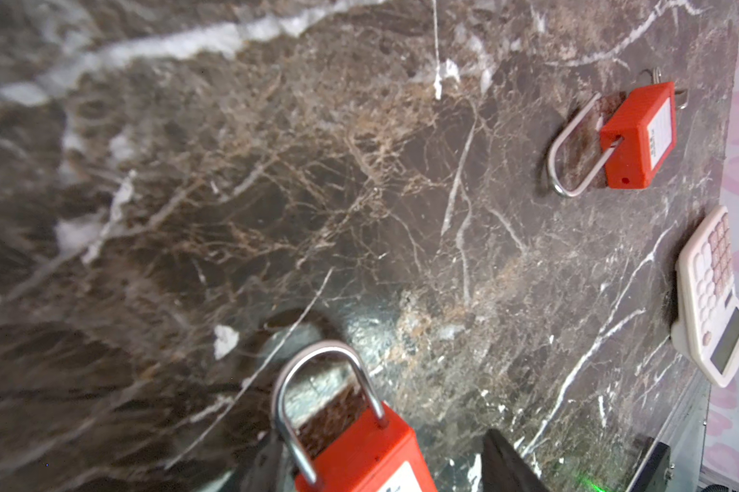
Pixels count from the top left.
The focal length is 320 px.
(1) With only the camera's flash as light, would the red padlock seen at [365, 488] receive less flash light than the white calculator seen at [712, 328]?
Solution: no
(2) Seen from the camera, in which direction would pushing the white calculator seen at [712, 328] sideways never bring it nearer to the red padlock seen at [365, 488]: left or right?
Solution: right
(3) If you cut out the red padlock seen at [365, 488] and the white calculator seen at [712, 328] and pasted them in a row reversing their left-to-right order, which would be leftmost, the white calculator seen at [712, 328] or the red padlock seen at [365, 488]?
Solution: the white calculator
